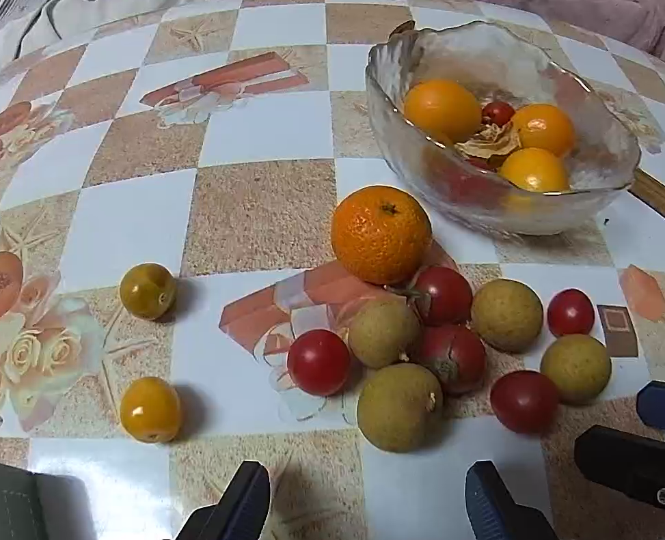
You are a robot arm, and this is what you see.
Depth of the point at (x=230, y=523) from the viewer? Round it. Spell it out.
eight centimetres
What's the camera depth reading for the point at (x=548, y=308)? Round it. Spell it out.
fifteen centimetres
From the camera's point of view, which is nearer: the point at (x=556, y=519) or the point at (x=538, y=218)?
the point at (x=556, y=519)
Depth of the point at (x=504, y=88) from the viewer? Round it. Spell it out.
twenty-two centimetres
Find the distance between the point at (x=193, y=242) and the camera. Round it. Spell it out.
seventeen centimetres
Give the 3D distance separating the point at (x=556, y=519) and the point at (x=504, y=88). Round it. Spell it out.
twenty-two centimetres
